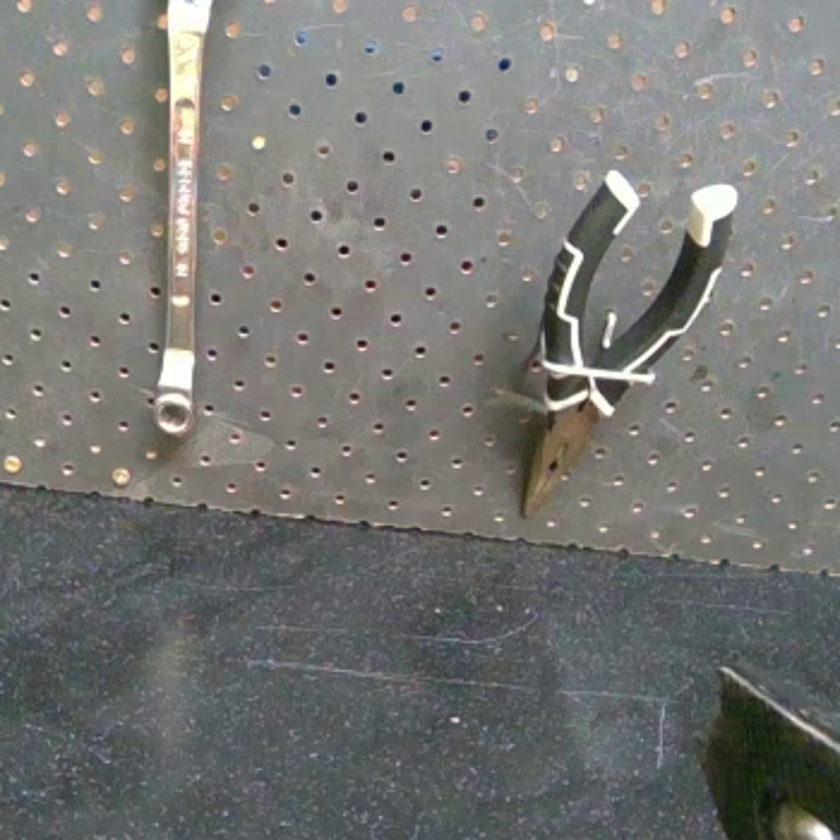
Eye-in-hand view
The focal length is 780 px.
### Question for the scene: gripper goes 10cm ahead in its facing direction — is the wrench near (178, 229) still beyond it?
yes

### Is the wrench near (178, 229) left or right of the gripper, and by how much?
6.9cm to the left

